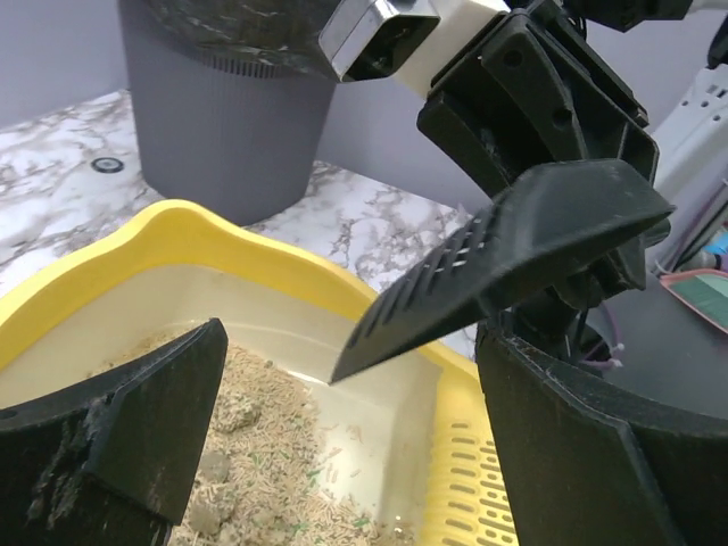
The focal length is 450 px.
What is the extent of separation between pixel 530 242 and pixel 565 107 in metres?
0.114

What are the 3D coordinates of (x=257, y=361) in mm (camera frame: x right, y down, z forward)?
(-104, 78, 422)

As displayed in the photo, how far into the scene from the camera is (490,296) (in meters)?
0.106

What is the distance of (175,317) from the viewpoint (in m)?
0.412

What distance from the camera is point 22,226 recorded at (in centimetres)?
48.5

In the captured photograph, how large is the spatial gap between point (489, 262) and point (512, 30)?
0.407 feet

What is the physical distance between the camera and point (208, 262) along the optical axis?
1.244ft

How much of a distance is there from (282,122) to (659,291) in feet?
2.169

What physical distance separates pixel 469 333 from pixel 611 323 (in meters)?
0.240

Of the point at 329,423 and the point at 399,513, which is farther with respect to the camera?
the point at 329,423

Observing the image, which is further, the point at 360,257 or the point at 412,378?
the point at 360,257

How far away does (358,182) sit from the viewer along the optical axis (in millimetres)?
770

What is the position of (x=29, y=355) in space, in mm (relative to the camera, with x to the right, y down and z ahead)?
(-221, 50, 288)

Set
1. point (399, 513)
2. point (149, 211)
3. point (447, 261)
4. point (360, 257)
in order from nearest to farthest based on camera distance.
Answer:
point (447, 261) < point (149, 211) < point (399, 513) < point (360, 257)

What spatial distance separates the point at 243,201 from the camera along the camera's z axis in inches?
22.43

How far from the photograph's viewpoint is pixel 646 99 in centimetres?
64.2

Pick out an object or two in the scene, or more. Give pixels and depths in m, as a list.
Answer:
- litter [262,454]: 0.350 m

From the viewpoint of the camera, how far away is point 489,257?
0.349 ft
